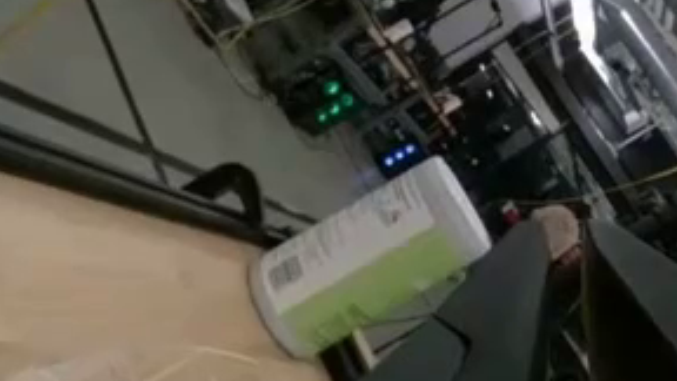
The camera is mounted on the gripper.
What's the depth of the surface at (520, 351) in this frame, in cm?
Approximately 6.7 centimetres.
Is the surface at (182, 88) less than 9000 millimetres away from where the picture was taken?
yes
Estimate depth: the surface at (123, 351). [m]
That's 0.518 metres.
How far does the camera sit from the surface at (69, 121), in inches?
The camera is 104.4 inches from the surface at (69, 121).
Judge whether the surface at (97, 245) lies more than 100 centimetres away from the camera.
no
